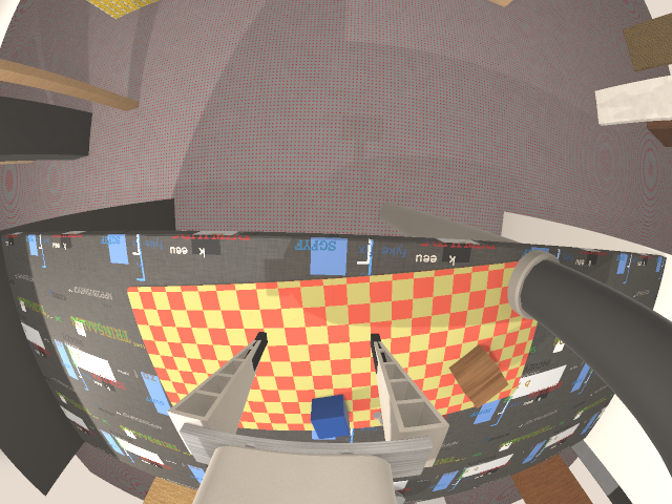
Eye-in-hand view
(1) distance from camera to the block located at 330,417? Answer in a sentence.
Solution: Seen from the camera, the block located at 330,417 lies at a depth of 27 centimeters.
(2) For pixel 274,417 and the cube located at 478,376, which is farther from the camera? Answer in a sentence.
Solution: Of pixel 274,417 and the cube located at 478,376, the one with the larger depth is pixel 274,417.
(3) What distance separates pixel 475,401 from the camera? Tell me briefly.
Solution: The depth of pixel 475,401 is 26 centimeters.
(4) Is pixel 594,129 further away from the camera than pixel 500,348? Write 1 for yes and 0 for no.
Solution: 1
(5) I'd like the distance from the camera to pixel 462,151. Answer in a sentence.
Solution: In this image, the depth of pixel 462,151 is roughly 109 centimeters.
(6) More than 220 centimeters between the camera and pixel 296,219? Write 1 for yes and 0 for no.
Solution: 0
